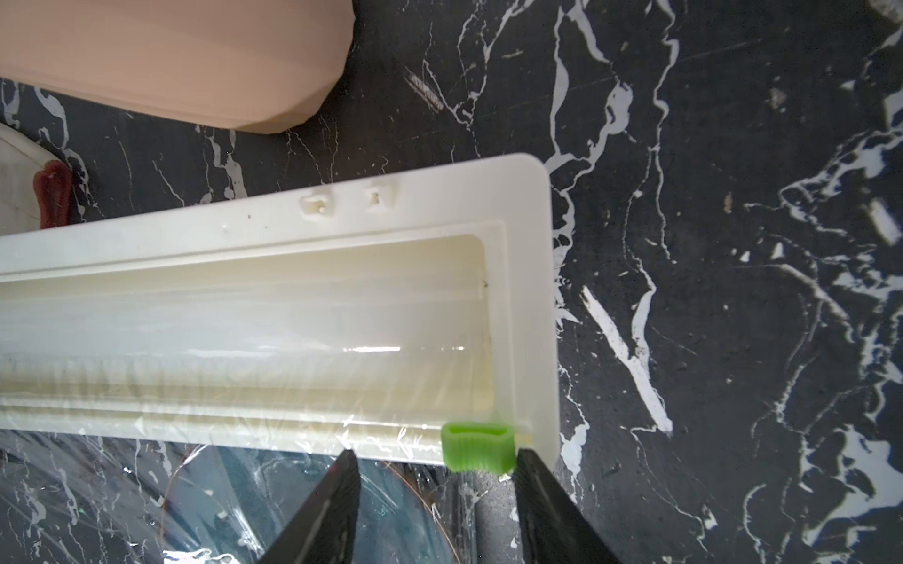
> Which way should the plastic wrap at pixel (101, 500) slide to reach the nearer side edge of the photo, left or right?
Left.
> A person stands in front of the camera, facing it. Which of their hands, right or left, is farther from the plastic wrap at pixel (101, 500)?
Left.
